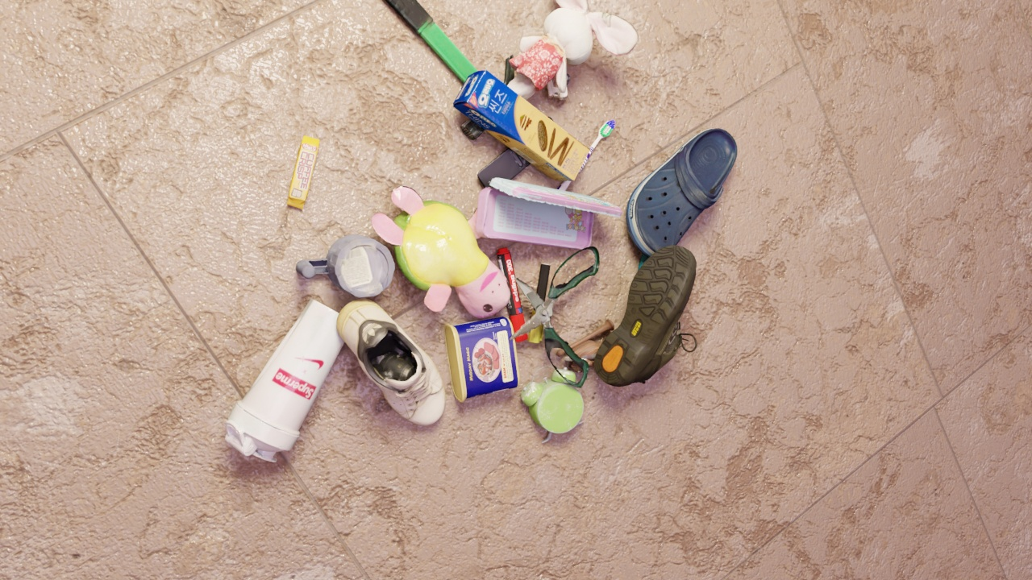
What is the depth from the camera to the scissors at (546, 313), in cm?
113.1
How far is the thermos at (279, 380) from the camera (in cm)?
100.4
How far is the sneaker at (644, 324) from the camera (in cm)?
115.5
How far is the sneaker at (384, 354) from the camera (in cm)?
102.1
